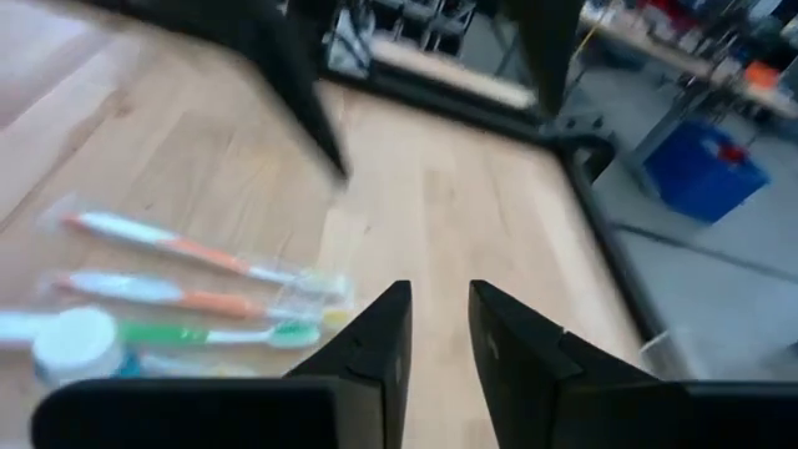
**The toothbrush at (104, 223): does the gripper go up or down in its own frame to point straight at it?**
Move down.

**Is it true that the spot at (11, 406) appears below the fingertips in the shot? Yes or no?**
Yes.

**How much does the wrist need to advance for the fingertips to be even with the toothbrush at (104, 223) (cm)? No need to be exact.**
15 centimetres from the fingertips.

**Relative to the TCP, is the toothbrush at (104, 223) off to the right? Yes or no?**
No.

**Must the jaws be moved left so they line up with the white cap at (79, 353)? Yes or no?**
Yes.

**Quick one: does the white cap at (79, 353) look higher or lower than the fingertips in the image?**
The white cap at (79, 353) is lower in the image.

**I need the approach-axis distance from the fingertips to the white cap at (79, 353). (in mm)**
Approximately 15 millimetres.

